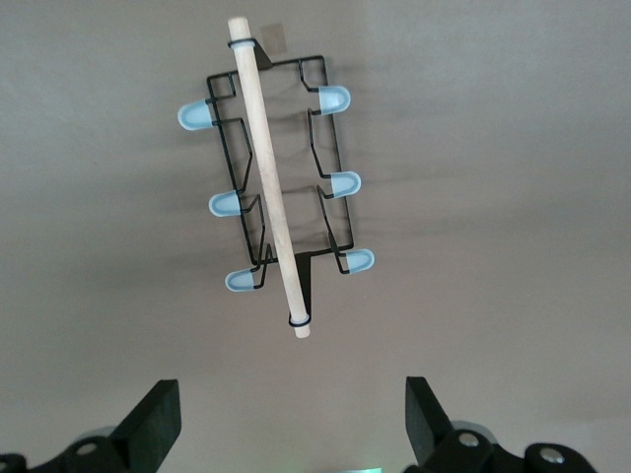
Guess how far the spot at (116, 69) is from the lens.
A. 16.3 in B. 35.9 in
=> A. 16.3 in
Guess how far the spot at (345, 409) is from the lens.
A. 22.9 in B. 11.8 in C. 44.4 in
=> A. 22.9 in
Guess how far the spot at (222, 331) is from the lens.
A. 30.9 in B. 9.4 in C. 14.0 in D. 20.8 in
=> D. 20.8 in
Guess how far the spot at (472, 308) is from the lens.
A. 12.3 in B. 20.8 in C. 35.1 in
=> B. 20.8 in
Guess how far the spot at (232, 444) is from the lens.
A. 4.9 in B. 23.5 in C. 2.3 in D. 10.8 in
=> B. 23.5 in
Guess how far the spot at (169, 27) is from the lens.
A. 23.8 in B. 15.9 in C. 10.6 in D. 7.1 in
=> B. 15.9 in
